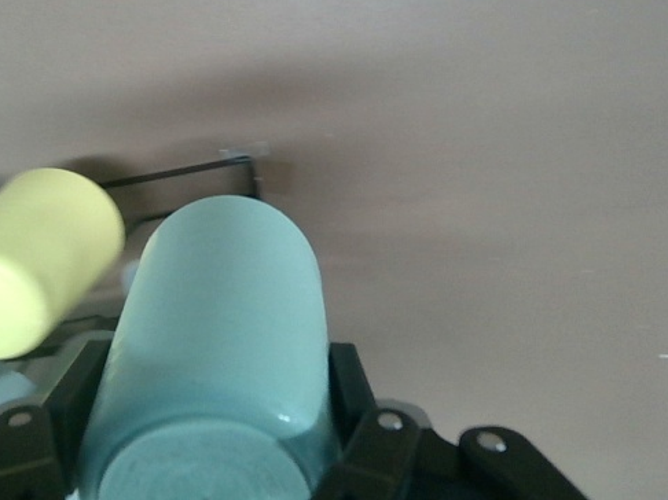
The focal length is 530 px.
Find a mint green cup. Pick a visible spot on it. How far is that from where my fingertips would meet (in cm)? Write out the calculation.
Where the fingertips would meet: pixel (224, 367), depth: about 16.4 cm
Mint green cup: pixel (210, 408), depth: about 11.0 cm
Ahead = object depth - fingertip depth = 11.0 - 16.4 = -5.4 cm
Right of the fingertips: about 0.1 cm
Down from the fingertips: about -1.1 cm
Total distance = sqrt(ahead^2 + right^2 + down^2) = sqrt((-5.4)^2 + 0.1^2 + (-1.1)^2) = 5.5 cm
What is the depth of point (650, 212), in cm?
36.6
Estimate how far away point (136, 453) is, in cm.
10.8
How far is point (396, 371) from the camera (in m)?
0.41
